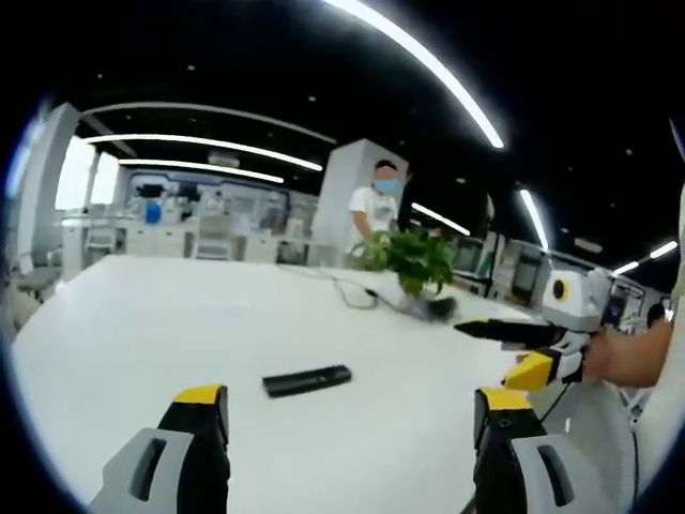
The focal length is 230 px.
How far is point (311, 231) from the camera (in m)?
3.591
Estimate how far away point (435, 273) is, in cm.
75.2
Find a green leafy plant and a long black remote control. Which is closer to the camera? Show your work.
Green leafy plant: pixel (420, 257), depth ≈ 72.9 cm
Long black remote control: pixel (326, 377), depth ≈ 33.6 cm
Compare the depths: 33.6 < 72.9
Closer: long black remote control
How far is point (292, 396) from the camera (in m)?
0.286
